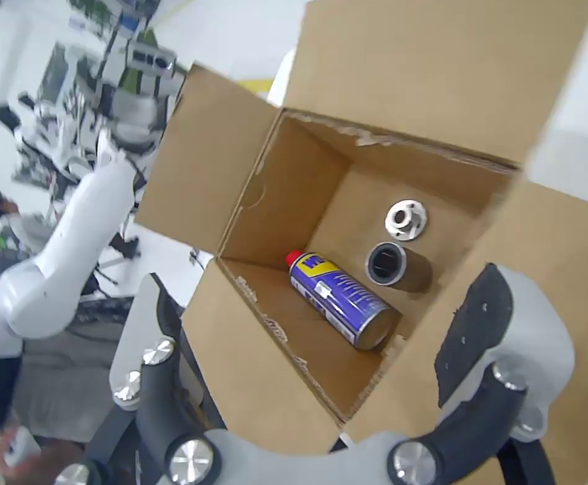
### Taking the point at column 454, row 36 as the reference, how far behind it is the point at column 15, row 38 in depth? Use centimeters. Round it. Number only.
443

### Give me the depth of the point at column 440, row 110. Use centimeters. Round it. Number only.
22

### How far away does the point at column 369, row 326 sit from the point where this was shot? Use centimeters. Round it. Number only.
34

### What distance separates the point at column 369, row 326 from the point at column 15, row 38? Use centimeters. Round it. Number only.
703

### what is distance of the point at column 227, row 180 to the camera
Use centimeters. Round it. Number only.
43

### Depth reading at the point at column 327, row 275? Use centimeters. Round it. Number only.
41

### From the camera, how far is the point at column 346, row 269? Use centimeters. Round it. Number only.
46

